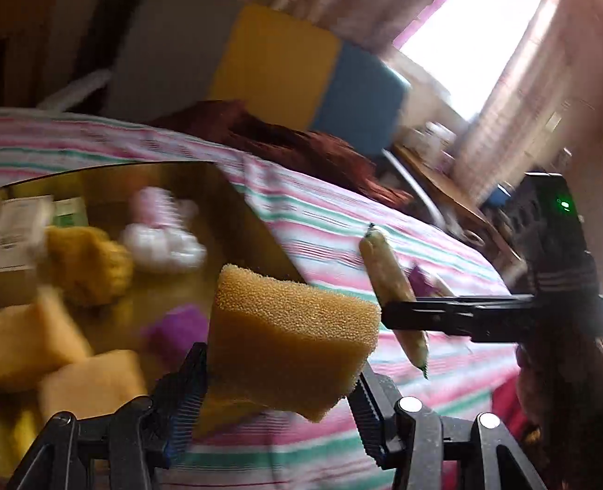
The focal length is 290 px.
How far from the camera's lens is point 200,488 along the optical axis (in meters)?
0.133

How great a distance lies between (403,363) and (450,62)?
1685 mm

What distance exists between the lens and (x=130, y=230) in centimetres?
22.4

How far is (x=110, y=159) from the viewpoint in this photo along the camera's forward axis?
0.338 m

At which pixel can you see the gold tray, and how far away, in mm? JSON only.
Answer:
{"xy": [235, 198], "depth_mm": 313}

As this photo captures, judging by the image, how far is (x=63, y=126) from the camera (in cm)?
34.6

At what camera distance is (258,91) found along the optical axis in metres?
0.894

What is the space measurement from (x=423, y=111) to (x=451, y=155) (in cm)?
35.2

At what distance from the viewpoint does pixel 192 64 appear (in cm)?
77.5

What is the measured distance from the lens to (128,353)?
0.487 feet

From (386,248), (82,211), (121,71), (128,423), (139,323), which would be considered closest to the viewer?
(128,423)

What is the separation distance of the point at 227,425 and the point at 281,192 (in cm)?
36.3

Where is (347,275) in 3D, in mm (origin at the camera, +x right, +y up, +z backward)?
(63, -41, -383)

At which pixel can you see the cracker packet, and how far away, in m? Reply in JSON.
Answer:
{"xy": [391, 280], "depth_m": 0.169}

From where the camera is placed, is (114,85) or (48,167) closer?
(48,167)

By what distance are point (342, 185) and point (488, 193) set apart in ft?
4.841

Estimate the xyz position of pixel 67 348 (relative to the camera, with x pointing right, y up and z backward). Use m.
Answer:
(-0.145, -0.061, -0.125)

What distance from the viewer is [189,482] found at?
0.436 ft

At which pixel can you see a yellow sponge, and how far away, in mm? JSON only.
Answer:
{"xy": [289, 338], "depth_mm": 84}

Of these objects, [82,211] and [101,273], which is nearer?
[101,273]
